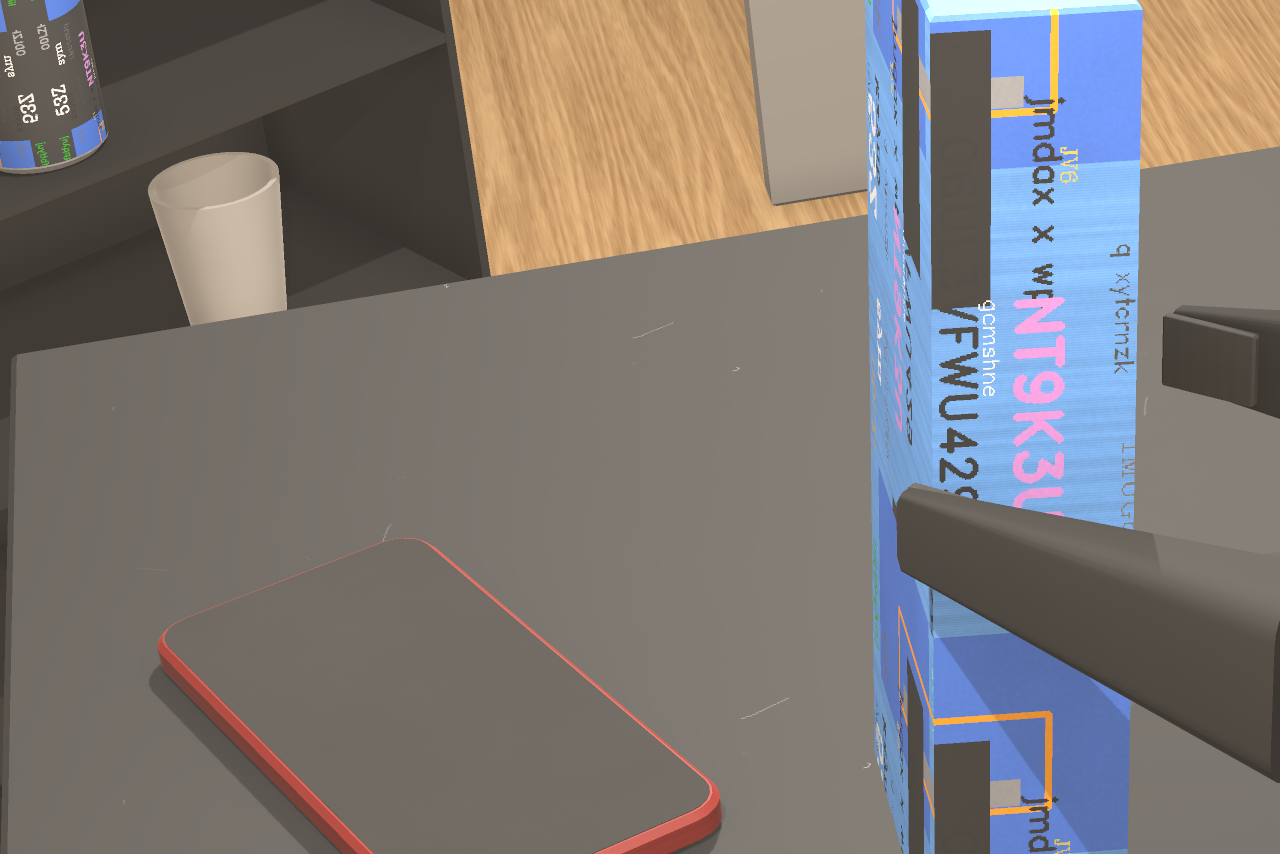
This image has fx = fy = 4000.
Camera-to-point at (966,476) range?
Answer: 68.2 centimeters
The point at (92,74) farther than the point at (253,625) by?
Answer: 100.6 centimeters
Range to the phone seen at (431,717)?
Answer: 92.0 centimeters
How far back from the lens is the point at (645,178)?
Answer: 329.8 centimeters
